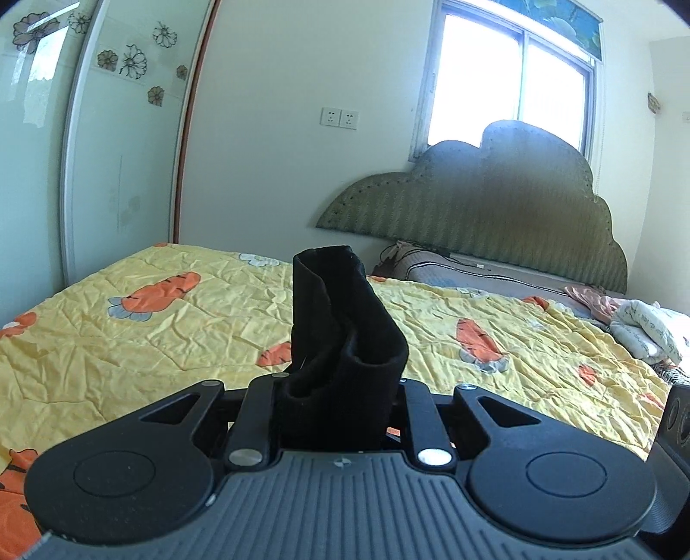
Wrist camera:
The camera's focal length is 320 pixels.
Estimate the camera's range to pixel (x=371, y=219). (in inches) Depth: 57.9 in.
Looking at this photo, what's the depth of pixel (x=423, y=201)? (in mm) About 1440 mm from the camera.
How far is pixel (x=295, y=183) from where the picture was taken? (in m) I'd estimate 1.451 m.
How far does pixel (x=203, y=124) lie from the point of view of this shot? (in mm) The depth is 1333 mm.
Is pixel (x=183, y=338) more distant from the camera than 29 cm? Yes.
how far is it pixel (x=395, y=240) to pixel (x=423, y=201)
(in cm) I get 23.0 cm.
